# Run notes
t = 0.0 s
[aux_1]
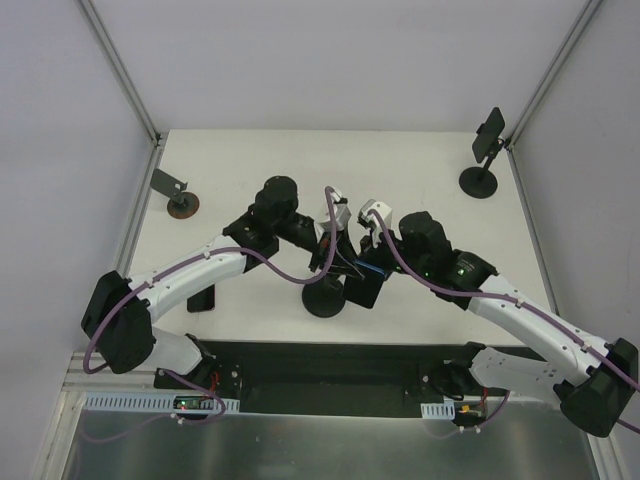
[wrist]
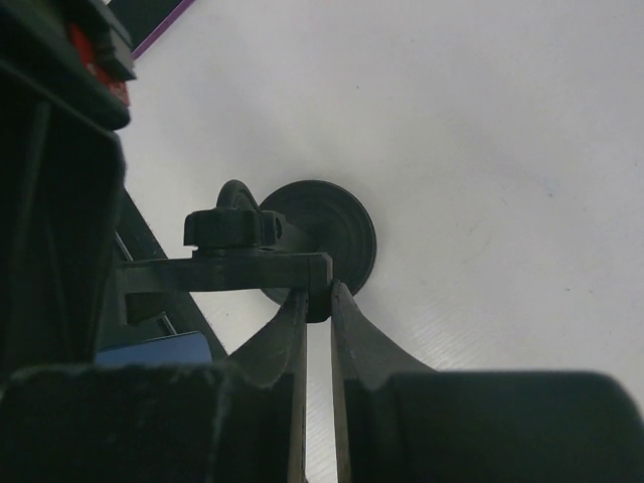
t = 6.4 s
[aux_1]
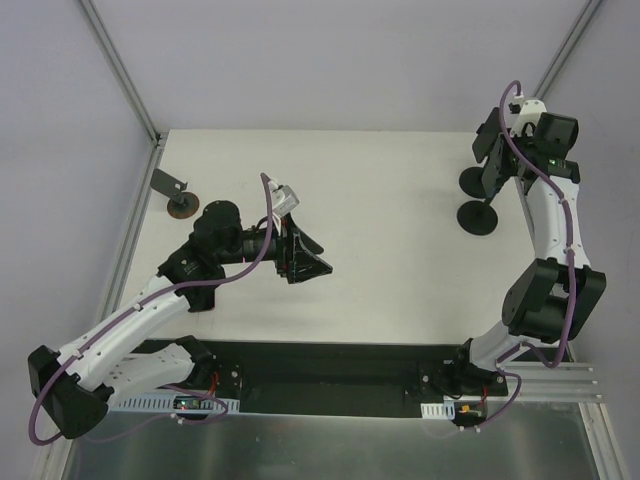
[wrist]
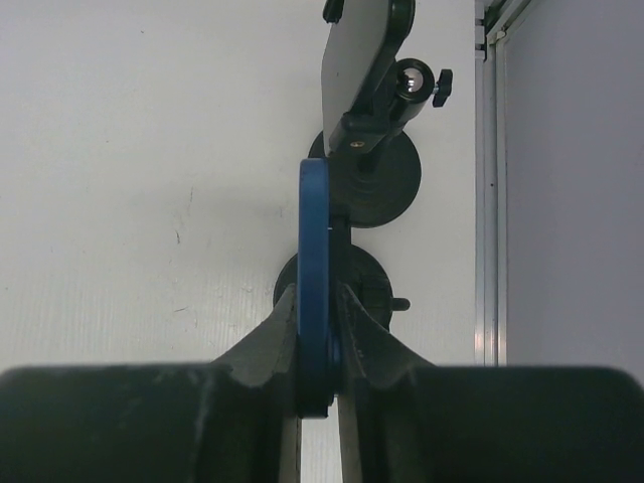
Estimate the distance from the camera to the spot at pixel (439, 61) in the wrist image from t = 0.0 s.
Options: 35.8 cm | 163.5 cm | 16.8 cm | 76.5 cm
35.8 cm

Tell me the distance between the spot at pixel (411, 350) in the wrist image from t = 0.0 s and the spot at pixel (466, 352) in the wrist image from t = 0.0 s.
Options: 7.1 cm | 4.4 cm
4.4 cm

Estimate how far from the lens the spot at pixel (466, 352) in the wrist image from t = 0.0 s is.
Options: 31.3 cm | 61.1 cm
31.3 cm

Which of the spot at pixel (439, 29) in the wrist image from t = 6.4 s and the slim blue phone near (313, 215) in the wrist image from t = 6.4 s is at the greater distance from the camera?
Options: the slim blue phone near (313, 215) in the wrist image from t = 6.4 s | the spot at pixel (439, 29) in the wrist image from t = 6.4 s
the spot at pixel (439, 29) in the wrist image from t = 6.4 s

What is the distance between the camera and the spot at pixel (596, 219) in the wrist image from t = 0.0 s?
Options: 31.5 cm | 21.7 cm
31.5 cm

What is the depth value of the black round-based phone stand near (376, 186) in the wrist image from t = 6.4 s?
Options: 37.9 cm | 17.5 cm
37.9 cm

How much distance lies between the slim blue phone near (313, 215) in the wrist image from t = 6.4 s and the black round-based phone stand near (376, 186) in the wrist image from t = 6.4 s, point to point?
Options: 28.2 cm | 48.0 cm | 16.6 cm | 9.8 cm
28.2 cm

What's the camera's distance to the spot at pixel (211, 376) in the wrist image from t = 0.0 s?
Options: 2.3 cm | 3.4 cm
3.4 cm

